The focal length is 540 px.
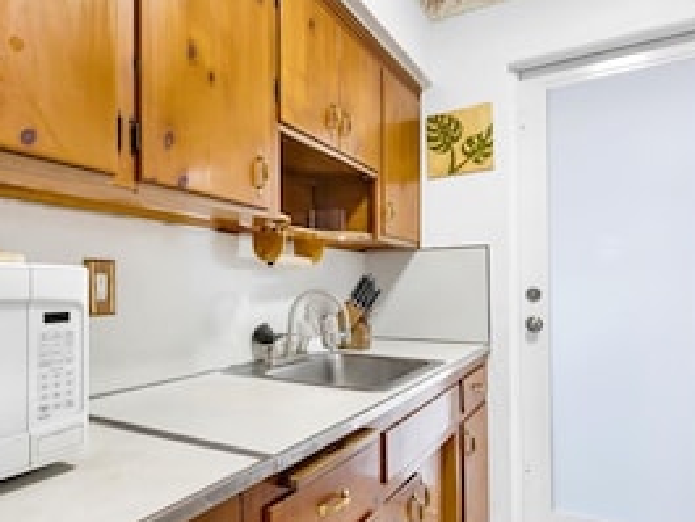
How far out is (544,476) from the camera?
7.78 feet

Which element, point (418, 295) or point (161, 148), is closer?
point (161, 148)

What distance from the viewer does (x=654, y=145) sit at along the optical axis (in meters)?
2.31

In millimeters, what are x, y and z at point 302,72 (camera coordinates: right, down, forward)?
(-149, -525, 1582)

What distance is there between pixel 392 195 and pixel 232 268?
82cm

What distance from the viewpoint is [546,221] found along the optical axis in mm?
2436

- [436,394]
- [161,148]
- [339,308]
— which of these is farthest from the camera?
[339,308]

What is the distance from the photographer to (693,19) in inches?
86.8

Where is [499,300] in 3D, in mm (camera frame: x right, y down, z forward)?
(623, 192, 2400)

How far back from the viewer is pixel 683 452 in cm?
219

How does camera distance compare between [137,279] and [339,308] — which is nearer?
[137,279]

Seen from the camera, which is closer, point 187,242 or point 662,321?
point 187,242

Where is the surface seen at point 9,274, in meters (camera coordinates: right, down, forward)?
(-0.44, 0.02, 0.65)

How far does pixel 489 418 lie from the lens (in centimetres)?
238

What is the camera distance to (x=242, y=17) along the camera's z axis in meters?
1.31

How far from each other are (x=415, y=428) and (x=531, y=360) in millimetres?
1160

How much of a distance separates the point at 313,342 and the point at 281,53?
99cm

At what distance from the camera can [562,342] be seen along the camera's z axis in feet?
7.89

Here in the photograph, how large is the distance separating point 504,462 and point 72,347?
211cm

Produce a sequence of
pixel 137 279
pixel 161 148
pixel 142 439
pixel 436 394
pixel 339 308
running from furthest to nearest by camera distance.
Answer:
pixel 339 308 → pixel 436 394 → pixel 137 279 → pixel 161 148 → pixel 142 439

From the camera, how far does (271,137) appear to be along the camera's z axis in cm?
142

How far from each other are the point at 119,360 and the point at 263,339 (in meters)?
0.56

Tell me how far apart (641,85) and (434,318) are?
48.8 inches
